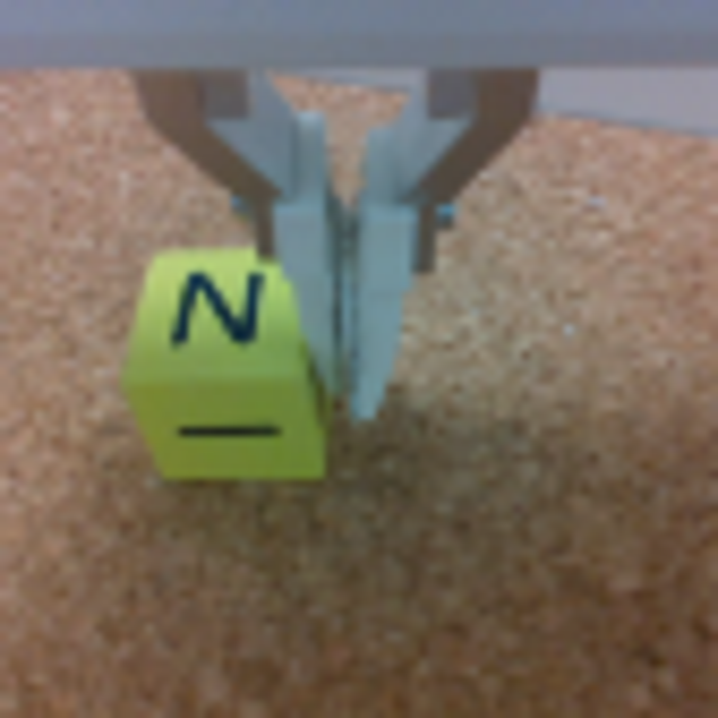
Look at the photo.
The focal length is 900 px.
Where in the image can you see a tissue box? I can't see the tissue box here.
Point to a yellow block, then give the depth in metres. 235,363, 0.155 m
